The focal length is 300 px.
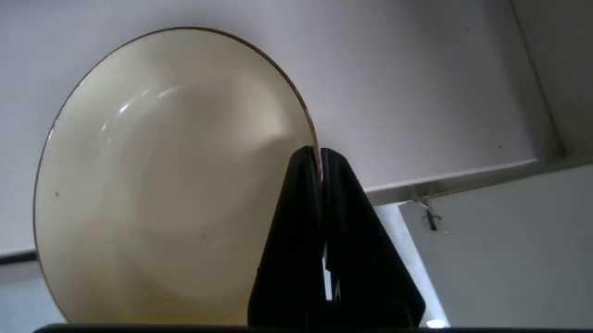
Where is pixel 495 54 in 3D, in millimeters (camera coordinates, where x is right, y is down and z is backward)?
(120, -66, -177)

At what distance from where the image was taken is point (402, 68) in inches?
7.14

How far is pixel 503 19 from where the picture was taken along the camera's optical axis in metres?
0.18

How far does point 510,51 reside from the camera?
176 millimetres

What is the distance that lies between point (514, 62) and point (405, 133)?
7.6 cm

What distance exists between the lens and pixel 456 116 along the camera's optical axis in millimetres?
179

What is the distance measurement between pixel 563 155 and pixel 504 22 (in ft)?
0.28

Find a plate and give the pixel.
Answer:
(176, 176)

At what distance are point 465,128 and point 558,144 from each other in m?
0.05

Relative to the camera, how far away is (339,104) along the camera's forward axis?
0.18m

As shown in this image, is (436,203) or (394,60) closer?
(394,60)

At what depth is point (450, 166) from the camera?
0.18 metres

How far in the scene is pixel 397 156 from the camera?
181 millimetres

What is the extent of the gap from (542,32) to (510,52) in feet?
0.06

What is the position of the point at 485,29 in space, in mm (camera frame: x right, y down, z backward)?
(114, -82, -178)

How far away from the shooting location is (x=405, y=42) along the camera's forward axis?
18.1cm

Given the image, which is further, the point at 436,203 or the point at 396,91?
the point at 436,203
